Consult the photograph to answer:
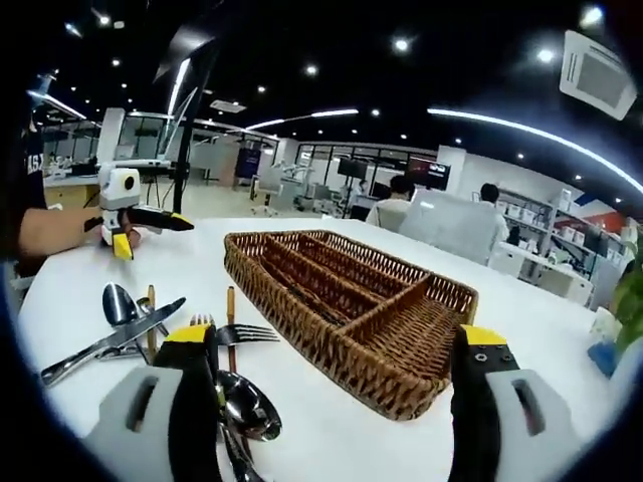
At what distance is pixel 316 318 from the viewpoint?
0.168m

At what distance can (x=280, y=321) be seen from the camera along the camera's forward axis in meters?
0.206

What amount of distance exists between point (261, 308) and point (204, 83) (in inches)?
32.30

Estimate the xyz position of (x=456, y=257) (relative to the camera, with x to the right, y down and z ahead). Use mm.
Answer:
(510, 100, 760)

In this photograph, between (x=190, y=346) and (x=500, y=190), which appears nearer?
(x=190, y=346)

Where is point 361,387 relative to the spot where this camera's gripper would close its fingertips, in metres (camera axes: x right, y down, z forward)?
(0.012, 0.069, 0.009)

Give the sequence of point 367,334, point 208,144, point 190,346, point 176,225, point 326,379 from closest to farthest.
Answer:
point 190,346
point 326,379
point 367,334
point 176,225
point 208,144

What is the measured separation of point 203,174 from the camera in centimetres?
463.2

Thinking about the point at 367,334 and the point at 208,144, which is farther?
the point at 208,144

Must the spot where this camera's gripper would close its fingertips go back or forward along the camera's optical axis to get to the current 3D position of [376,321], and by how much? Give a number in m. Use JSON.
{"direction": "forward", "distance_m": 0.082}

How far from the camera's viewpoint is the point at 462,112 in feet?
8.986

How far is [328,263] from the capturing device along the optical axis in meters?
0.391

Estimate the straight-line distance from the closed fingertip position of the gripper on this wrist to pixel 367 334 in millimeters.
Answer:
96

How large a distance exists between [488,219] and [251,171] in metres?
5.390

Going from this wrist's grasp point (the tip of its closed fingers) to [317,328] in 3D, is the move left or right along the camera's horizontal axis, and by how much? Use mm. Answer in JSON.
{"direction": "left", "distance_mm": 23}

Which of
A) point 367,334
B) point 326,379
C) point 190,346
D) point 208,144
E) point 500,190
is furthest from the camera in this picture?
point 208,144

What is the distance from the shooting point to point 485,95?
2009 mm

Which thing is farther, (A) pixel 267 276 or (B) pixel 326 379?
(A) pixel 267 276

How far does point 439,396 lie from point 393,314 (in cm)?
12.2

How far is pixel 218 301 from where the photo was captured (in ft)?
0.776

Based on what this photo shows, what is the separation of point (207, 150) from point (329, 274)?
5825 millimetres

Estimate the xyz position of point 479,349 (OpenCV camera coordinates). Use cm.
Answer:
(6.8, 5.4, 6.9)

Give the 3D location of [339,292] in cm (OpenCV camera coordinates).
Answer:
(0.9, 7.6, 26.3)

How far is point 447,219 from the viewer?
2.985 ft

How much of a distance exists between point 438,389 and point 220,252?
407 millimetres

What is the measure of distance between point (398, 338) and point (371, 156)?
5.708 metres

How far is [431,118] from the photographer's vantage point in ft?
11.580
